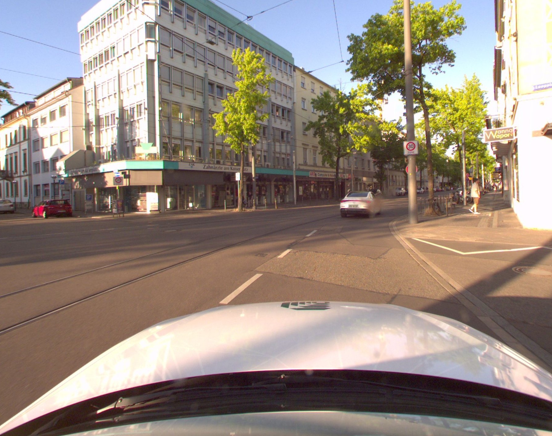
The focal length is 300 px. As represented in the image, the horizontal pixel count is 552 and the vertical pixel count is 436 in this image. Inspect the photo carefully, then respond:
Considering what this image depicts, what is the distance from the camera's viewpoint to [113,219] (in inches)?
850

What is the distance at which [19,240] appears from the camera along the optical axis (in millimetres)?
12107

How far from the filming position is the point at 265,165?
33.1 metres

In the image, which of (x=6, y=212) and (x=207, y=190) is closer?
(x=207, y=190)

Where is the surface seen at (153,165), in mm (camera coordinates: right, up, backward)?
(-8558, 3717, -21543)

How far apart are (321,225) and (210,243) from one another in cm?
536

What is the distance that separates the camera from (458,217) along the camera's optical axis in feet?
45.1

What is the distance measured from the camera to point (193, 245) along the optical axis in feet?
29.7

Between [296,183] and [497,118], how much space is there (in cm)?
2402

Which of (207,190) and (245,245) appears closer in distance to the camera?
(245,245)

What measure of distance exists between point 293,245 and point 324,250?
3.52ft

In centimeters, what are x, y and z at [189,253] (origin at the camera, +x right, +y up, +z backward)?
(-213, -85, -782)

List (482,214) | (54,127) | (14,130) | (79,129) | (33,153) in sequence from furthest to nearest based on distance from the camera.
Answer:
(14,130) → (33,153) → (54,127) → (79,129) → (482,214)

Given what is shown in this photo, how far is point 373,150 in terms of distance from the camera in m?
50.7

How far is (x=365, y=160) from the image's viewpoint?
189 feet

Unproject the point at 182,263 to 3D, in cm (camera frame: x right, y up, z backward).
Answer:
(-200, -94, -677)

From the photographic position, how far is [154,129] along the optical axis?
24.2 metres

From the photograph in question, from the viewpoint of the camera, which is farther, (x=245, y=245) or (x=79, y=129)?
(x=79, y=129)

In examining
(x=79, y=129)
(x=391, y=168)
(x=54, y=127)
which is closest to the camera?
(x=79, y=129)

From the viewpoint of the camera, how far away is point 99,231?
14231 millimetres

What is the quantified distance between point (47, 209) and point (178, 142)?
430 inches

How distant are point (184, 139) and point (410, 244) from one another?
22.9 m

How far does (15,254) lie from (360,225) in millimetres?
11044
